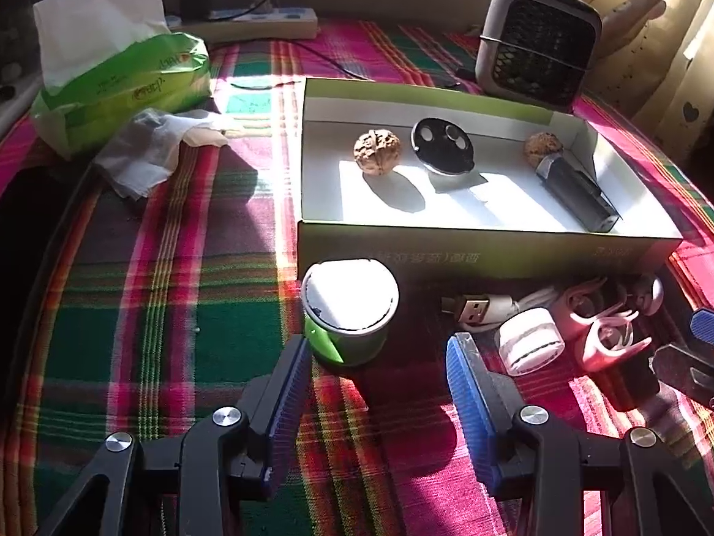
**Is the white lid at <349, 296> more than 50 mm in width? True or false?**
False.

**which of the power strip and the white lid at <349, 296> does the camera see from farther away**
The more distant is the power strip.

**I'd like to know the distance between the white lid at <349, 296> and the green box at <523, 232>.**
That's roughly 83 mm.

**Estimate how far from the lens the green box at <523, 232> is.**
Roughly 159 mm from the viewpoint.

